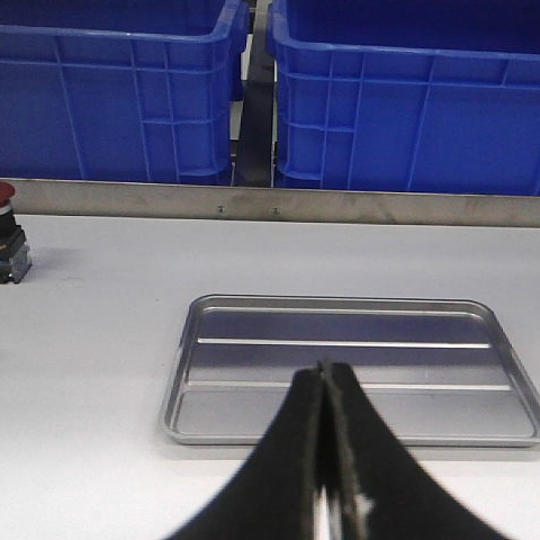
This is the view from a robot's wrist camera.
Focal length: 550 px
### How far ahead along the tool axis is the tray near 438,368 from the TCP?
24.3 cm

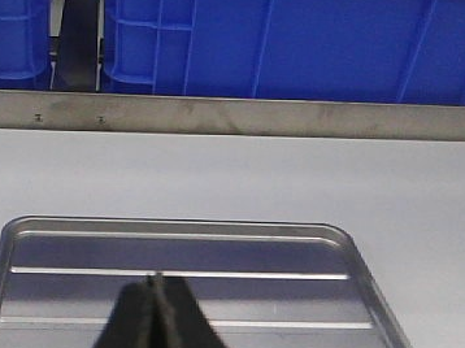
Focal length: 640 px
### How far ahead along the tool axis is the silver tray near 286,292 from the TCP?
24.8 cm

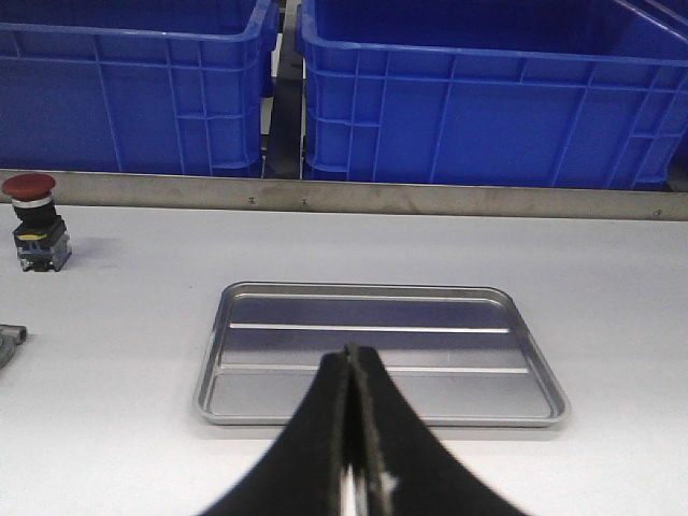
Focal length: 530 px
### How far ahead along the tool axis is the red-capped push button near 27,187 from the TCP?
31.3 cm

